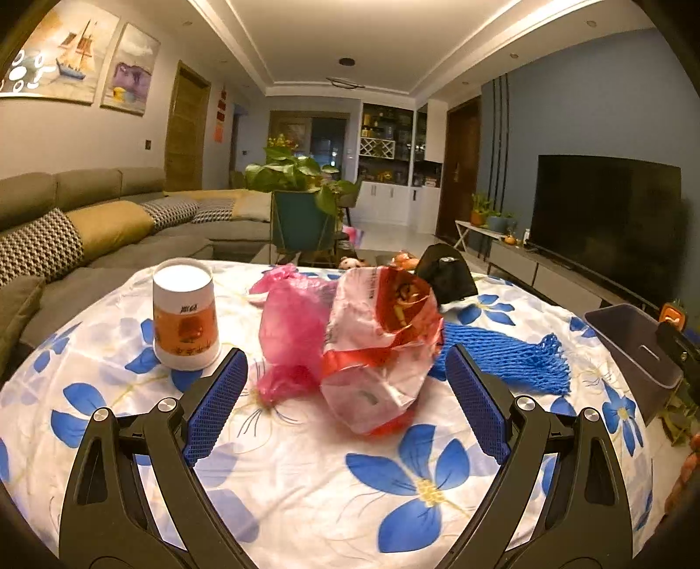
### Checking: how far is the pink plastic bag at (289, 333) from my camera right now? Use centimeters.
The pink plastic bag at (289, 333) sits about 20.3 cm away.

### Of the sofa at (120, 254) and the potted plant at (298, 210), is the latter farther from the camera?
No.

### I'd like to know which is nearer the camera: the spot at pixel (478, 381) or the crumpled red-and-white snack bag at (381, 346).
That would be the spot at pixel (478, 381).

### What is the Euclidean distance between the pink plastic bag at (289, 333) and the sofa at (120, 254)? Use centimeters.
Roughly 142.9 cm.

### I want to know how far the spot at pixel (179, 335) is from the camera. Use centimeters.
Close to 18.4 cm.

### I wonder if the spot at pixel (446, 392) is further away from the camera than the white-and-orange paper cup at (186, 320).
Yes.

